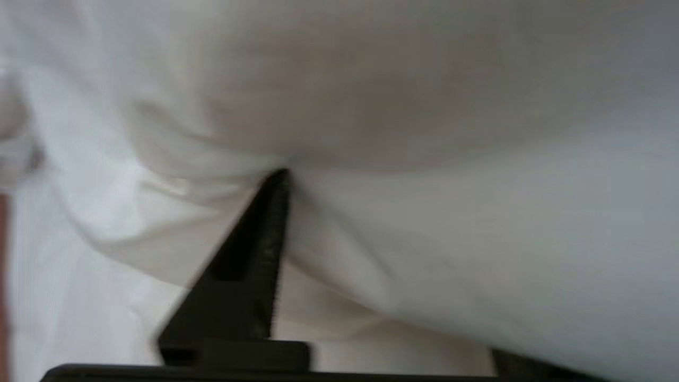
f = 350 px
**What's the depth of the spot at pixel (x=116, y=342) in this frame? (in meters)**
About 0.204 m.

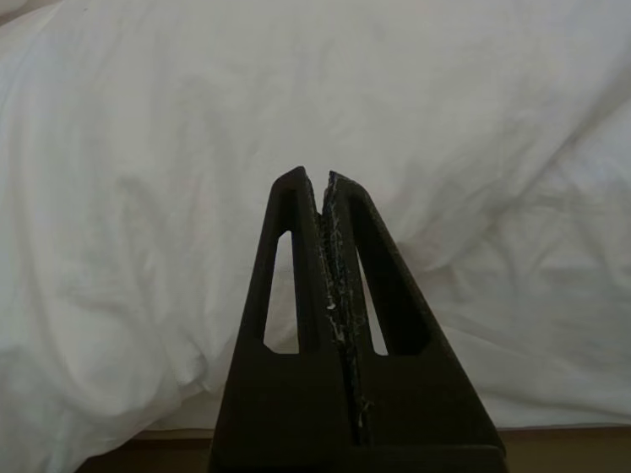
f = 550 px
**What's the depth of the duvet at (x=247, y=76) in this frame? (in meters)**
About 0.295 m.

